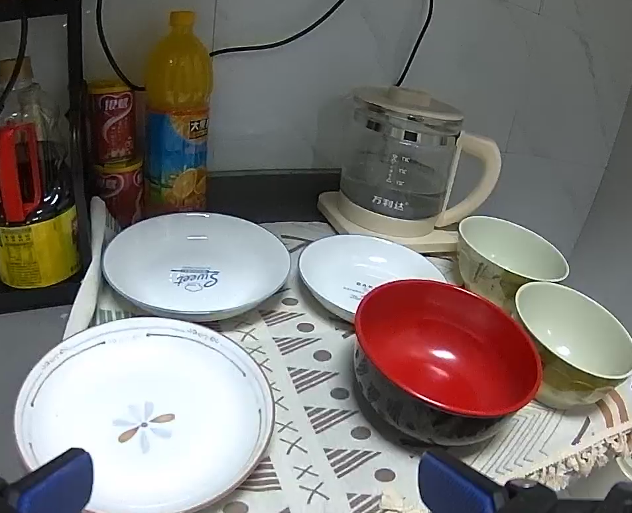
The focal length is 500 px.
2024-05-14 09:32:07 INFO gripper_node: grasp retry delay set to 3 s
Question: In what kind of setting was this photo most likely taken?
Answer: A kitchen counter

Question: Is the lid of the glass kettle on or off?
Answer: On

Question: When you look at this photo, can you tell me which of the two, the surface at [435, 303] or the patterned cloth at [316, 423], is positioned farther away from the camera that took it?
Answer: surface at [435, 303]

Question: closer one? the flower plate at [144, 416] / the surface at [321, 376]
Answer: flower plate at [144, 416]

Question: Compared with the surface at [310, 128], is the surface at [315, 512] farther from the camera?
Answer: no

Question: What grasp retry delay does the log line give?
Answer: The log line gives a grasp retry delay of 3 s.

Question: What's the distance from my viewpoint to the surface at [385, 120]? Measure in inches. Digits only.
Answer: 23.2

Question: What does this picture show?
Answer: Several plates and bowls are set out on a patterned cloth, with a glass kettle, a bottle of orange drink, cans and a jug of dark liquid behind them.

